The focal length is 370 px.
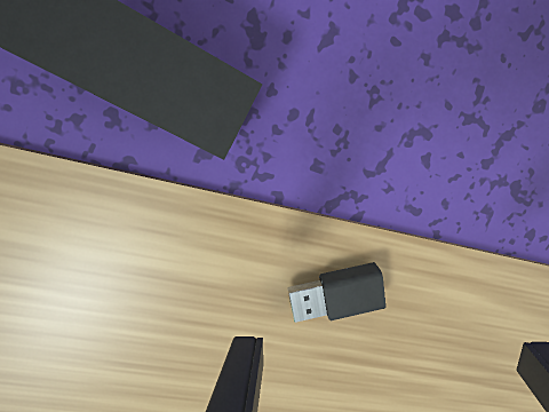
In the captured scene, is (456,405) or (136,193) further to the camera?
(456,405)

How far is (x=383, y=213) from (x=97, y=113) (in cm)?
9.8

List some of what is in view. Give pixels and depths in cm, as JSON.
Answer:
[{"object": "block", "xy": [128, 65], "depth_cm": 8.8}, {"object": "USB stick", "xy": [339, 294], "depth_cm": 12.6}]

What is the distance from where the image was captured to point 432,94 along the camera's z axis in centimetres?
12.1

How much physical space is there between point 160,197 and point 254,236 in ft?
0.107

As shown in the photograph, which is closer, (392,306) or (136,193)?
(136,193)

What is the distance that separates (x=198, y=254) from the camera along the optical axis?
0.419ft

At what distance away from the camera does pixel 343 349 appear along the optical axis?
144 mm

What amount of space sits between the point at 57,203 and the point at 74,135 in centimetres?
2.1

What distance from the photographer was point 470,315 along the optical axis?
0.476 feet

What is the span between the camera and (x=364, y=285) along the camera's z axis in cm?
12.5

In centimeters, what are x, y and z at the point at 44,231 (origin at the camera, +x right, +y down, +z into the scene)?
(-7.2, 0.8, 12.1)

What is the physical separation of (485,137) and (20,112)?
149mm

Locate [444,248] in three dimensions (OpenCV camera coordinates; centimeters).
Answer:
(6.3, 1.6, 13.5)

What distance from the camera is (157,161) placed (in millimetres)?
121

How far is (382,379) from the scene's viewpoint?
15.0 centimetres

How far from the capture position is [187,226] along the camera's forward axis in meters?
0.125

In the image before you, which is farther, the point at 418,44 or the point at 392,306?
the point at 392,306
